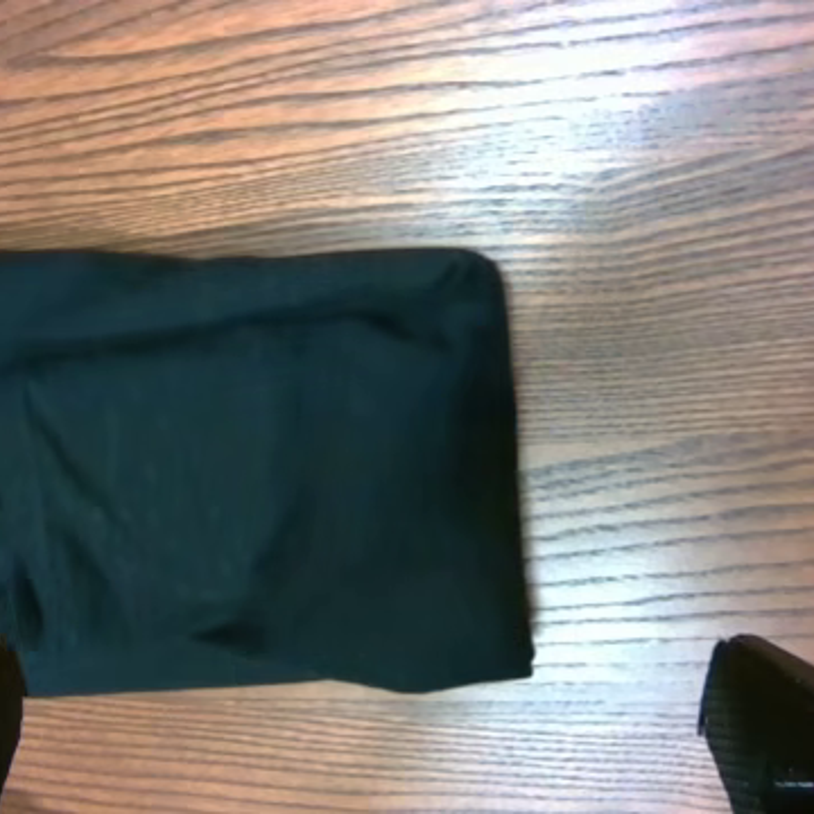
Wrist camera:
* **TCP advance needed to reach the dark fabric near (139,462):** 198 mm
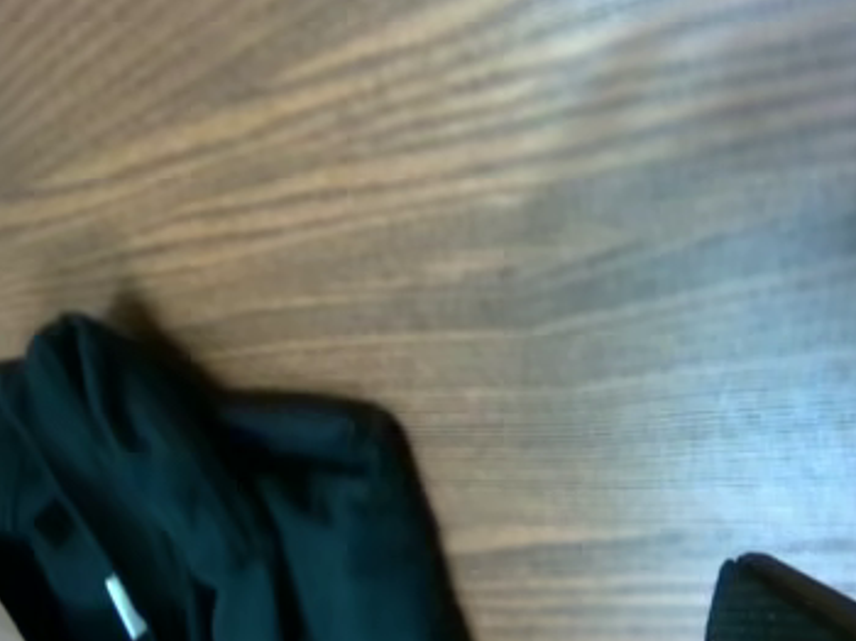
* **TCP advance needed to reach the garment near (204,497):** 158 mm
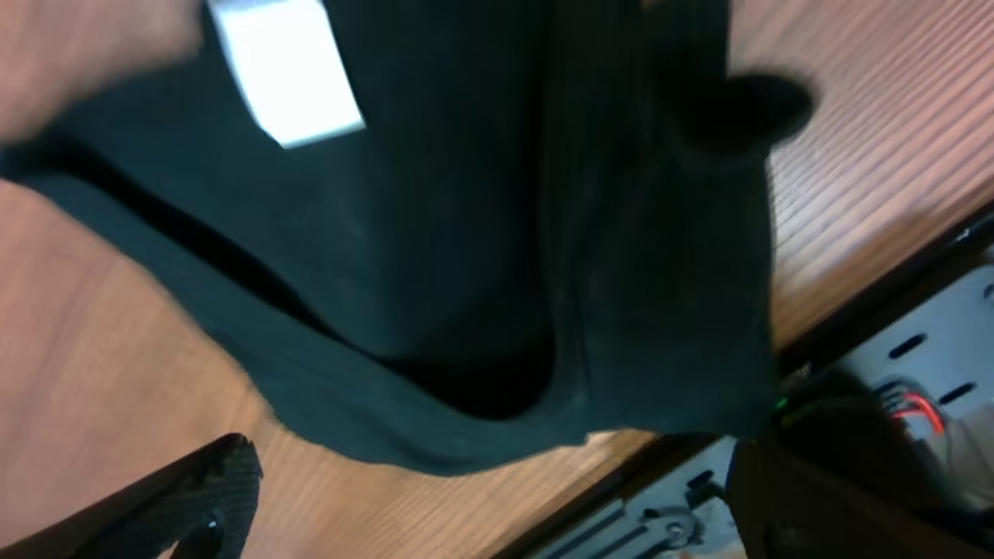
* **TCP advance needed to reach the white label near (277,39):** 138 mm
